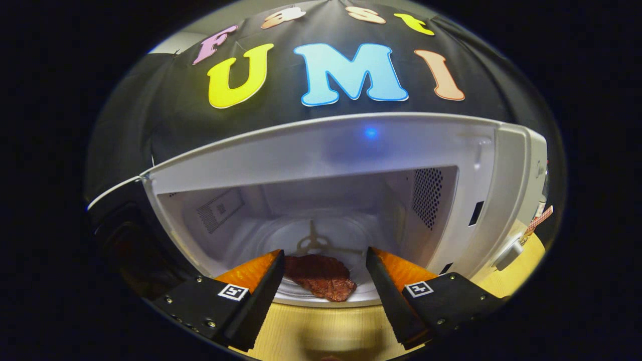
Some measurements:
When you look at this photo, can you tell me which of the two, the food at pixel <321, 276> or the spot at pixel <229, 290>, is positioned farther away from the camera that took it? food at pixel <321, 276>
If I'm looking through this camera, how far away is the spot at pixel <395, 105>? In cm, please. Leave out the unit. 40.2
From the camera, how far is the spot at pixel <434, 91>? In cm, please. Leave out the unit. 35.7
